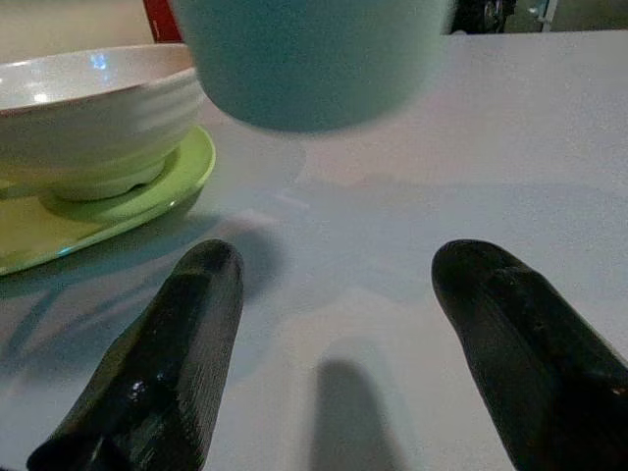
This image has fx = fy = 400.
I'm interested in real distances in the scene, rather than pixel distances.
Prompt: Please estimate how far point (500, 431) lies from point (492, 201).
Response: About 16 centimeters apart.

Prompt: camera to the white ribbed bowl distance pls
Don't guess: give "n/a" if it isn't shown.
Response: Looks like 18 centimeters.

Prompt: What's the camera-distance offset of point (542, 163) beyond point (55, 327)?
Response: It's 8 centimeters farther away.

